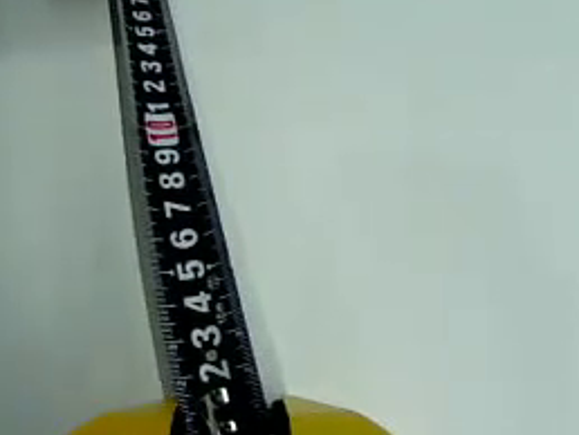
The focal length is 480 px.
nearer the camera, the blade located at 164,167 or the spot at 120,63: The blade located at 164,167.
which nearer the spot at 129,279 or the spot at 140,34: The spot at 129,279.
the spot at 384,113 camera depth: 7 inches.
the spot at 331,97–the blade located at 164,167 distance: 3 inches.
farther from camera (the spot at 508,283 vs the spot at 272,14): The spot at 272,14.
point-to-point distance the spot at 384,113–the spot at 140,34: 4 inches.
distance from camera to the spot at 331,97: 7 inches.
